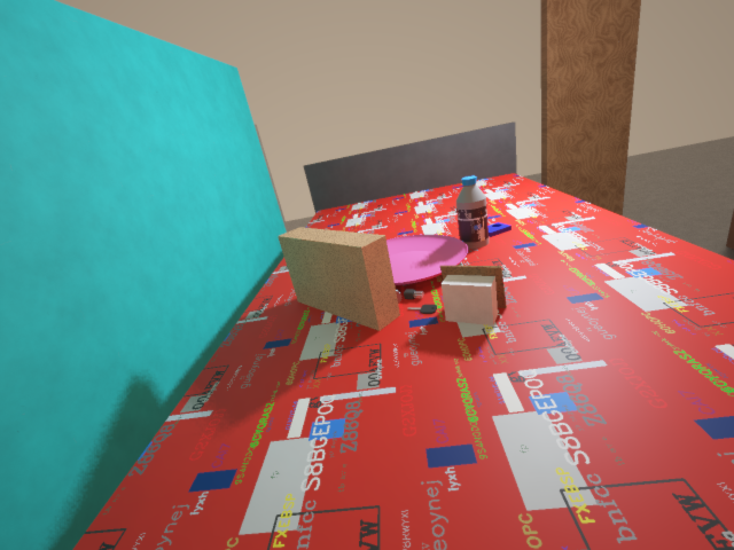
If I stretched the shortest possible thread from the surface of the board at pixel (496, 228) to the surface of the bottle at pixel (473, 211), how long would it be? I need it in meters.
0.016
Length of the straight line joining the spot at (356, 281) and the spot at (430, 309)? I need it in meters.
0.133
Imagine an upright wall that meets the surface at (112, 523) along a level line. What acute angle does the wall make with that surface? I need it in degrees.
90
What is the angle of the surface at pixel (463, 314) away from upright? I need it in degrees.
0
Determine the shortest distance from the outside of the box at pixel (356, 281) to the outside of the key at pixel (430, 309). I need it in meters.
0.020
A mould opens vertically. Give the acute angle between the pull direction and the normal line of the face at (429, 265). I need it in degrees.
0
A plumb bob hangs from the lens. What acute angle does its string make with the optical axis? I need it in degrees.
67
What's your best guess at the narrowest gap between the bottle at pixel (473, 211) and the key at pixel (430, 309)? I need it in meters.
0.254
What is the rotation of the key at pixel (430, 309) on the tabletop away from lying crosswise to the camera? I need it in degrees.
21
